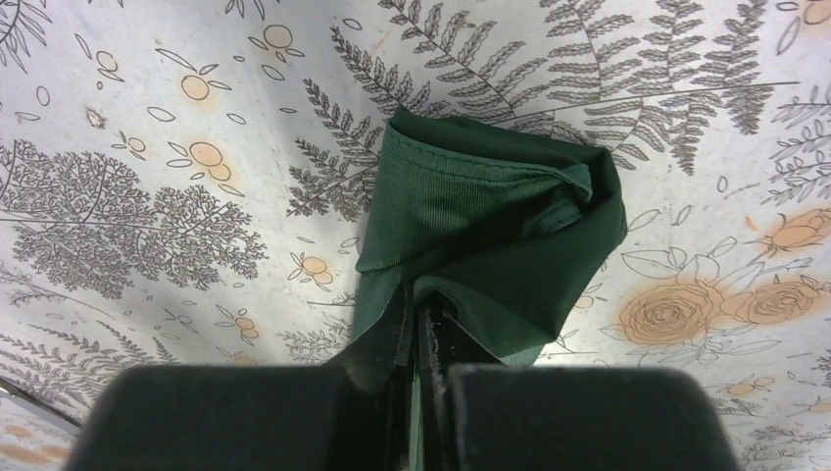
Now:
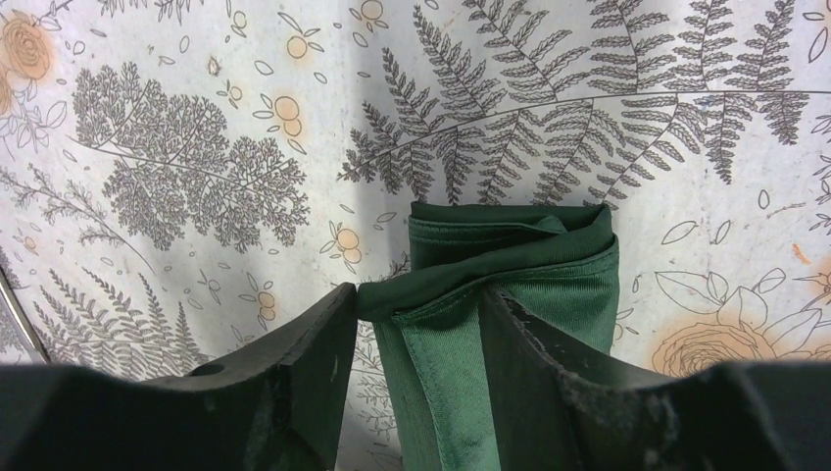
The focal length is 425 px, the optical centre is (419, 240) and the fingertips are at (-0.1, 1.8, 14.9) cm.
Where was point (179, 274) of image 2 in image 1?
[143, 315]
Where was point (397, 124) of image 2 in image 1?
[340, 156]
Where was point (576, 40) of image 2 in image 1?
[531, 52]
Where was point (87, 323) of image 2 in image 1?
[60, 366]
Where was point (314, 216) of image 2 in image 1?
[272, 250]
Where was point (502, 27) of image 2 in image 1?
[443, 44]
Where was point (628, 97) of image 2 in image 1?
[591, 106]
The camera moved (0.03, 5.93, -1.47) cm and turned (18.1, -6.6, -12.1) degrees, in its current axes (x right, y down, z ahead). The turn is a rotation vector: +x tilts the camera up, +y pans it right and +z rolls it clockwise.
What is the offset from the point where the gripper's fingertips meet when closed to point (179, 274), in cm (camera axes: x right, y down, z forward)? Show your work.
Match in image 1: (143, 315)
Lens distortion: small
Corrected for the turn = (143, 315) rotated by (-18.1, 6.6, 12.1) degrees = (164, 396)
Shift in y = 396 - 274 = 122 px
Pixels from centre = 396 - 240 = 156 px
Depth = (focal length * move down - pixels from centre * move ahead) / shift = (425 * 5.93 - 156 * (-1.47)) / 122 = (2520.25 - (-229.32)) / 122 = 2749.57 / 122 = 22.5 cm
Right of the camera = (x - centre x) * depth / focal length = (179 - 419) * 22.5 / 425 = -12.7 cm
Down from the camera = (y - centre y) * depth / focal length = (274 - 240) * 22.5 / 425 = 1.8 cm
Offset = (right, down, depth) - fingertips = (-12.7, 1.8, 22.5) - (-0.1, 1.8, 14.9) = (-12.6, 0.0, 7.6) cm
Would closing now pinch that exact spot? no
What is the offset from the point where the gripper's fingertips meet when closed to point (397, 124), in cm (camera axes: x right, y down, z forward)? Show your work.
Match in image 1: (340, 156)
Lens distortion: small
Corrected for the turn = (340, 156) rotated by (-18.1, 6.6, 12.1) degrees = (395, 282)
Shift in y = 282 - 124 = 158 px
Pixels from centre = 282 - 240 = 42 px
Depth = (focal length * move down - pixels from centre * move ahead) / shift = (425 * 5.93 - 42 * (-1.47)) / 158 = (2520.25 - (-61.74)) / 158 = 2581.99 / 158 = 16.3 cm
Right of the camera = (x - centre x) * depth / focal length = (397 - 419) * 16.3 / 425 = -0.8 cm
Down from the camera = (y - centre y) * depth / focal length = (124 - 240) * 16.3 / 425 = -4.4 cm
Offset = (right, down, depth) - fingertips = (-0.8, -4.4, 16.3) - (-0.1, 1.8, 14.9) = (-0.7, -6.2, 1.4) cm
Would closing now pinch that exact spot? no
